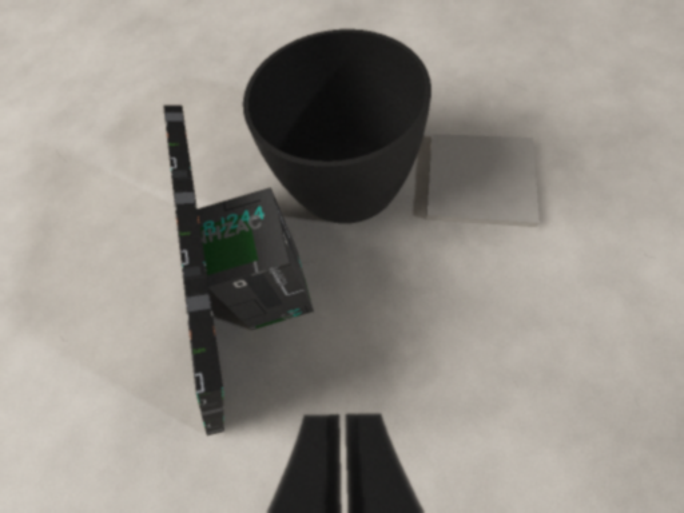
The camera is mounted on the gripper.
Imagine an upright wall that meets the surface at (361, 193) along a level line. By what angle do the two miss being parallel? 8 deg
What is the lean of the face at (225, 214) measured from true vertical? 90 deg
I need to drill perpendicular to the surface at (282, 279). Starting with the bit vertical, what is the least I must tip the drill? 90 deg
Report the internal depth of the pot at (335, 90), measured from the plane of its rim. 72 mm
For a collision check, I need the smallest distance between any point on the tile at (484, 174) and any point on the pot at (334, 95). 17 mm
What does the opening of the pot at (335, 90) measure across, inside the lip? 95 mm
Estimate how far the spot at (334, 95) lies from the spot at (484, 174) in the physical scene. 113 mm
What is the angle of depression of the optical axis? 63 deg
